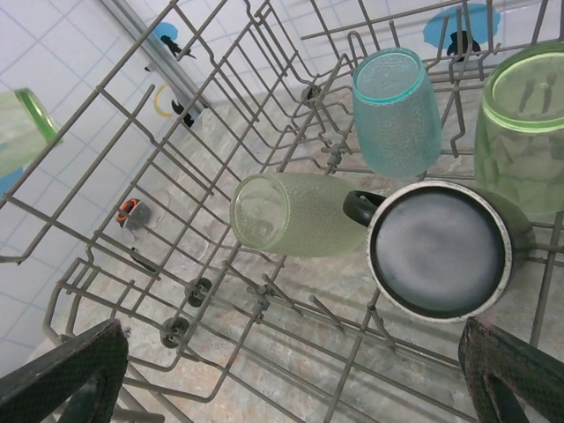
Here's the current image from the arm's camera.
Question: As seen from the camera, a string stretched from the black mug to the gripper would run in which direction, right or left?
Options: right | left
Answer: left

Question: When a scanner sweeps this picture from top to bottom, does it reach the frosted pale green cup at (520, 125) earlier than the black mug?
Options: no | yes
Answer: yes

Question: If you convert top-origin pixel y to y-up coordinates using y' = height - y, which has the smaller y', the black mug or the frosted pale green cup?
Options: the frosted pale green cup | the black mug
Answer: the black mug

